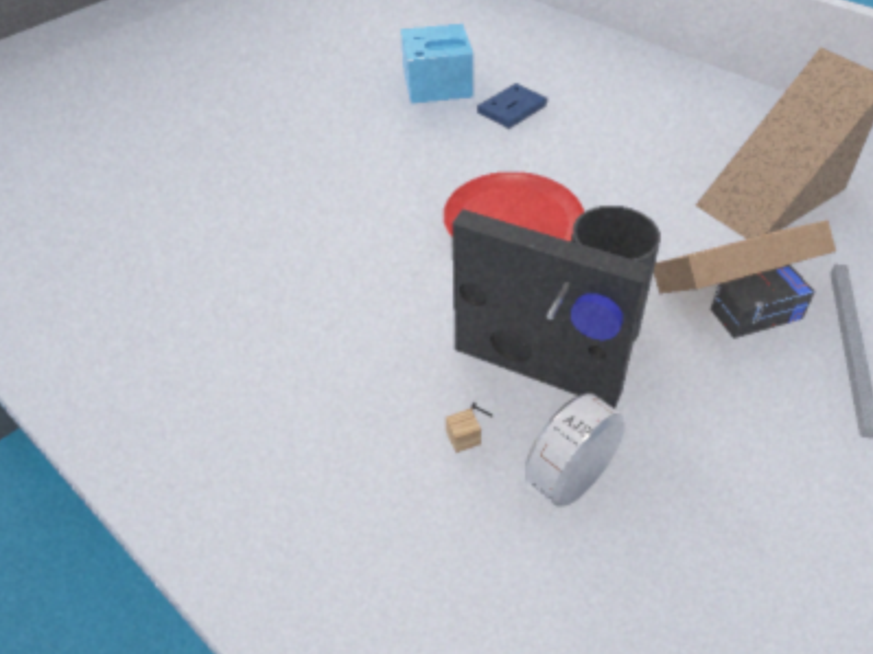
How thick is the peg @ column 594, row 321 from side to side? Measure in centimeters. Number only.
3.9

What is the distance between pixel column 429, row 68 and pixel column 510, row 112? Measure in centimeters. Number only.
11.8

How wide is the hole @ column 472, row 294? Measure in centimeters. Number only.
2.6

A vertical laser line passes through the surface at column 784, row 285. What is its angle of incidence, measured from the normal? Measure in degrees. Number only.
1

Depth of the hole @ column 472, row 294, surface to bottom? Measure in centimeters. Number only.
0.7

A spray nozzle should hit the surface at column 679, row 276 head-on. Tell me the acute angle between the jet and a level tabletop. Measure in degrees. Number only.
0

